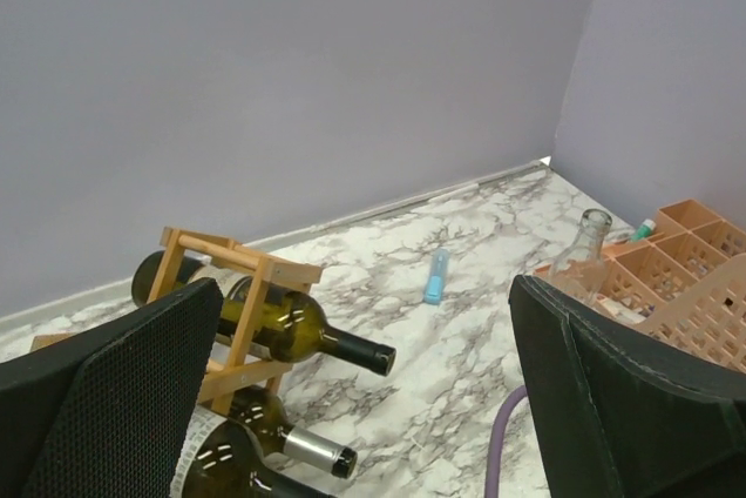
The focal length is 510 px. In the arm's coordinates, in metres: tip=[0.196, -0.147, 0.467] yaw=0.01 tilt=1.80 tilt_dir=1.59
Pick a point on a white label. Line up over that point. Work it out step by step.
White label: at (207, 421)
Where the gripper would land: below the picture
Gap right in the picture ≈ -0.127 m
Gap up in the picture ≈ 0.125 m
Picture right, in the arm's axes = (cos(yaw), sin(yaw)) = (cos(0.01), sin(0.01)) = (1.000, 0.010)
Picture up, in the arm's axes = (-sin(yaw), cos(yaw)) = (-0.010, 1.000)
Move = gap right × picture right + gap up × picture up = -0.127 × (1.000, 0.010) + 0.125 × (-0.010, 1.000) = (-0.128, 0.124) m
New position = tip + move = (0.196, -0.147) + (-0.128, 0.124) = (0.068, -0.023) m
Length of the move = √((-0.128)² + 0.124²) = 0.178 m
Already lined up (within 0.02 m)? 0.178 ≥ 0.02, so no
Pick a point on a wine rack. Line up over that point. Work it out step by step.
Wine rack: at (230, 375)
Where the gripper would land: below the picture
Gap right in the picture ≈ -0.120 m
Gap up in the picture ≈ 0.176 m
Picture right, in the arm's axes = (cos(yaw), sin(yaw)) = (cos(0.01), sin(0.01)) = (1.000, 0.010)
Picture up, in the arm's axes = (-sin(yaw), cos(yaw)) = (-0.010, 1.000)
Move = gap right × picture right + gap up × picture up = -0.120 × (1.000, 0.010) + 0.176 × (-0.010, 1.000) = (-0.122, 0.175) m
New position = tip + move = (0.196, -0.147) + (-0.122, 0.175) = (0.074, 0.028) m
Length of the move = √((-0.122)² + 0.175²) = 0.213 m
Already lined up (within 0.02 m)? 0.213 ≥ 0.02, so no
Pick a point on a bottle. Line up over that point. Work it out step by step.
Bottle: at (255, 409)
Where the gripper would land: below the picture
Gap right in the picture ≈ -0.109 m
Gap up in the picture ≈ 0.189 m
Picture right, in the arm's axes = (cos(yaw), sin(yaw)) = (cos(0.01), sin(0.01)) = (1.000, 0.010)
Picture up, in the arm's axes = (-sin(yaw), cos(yaw)) = (-0.010, 1.000)
Move = gap right × picture right + gap up × picture up = -0.109 × (1.000, 0.010) + 0.189 × (-0.010, 1.000) = (-0.111, 0.188) m
New position = tip + move = (0.196, -0.147) + (-0.111, 0.188) = (0.085, 0.041) m
Length of the move = √((-0.111)² + 0.188²) = 0.218 m
Already lined up (within 0.02 m)? 0.218 ≥ 0.02, so no
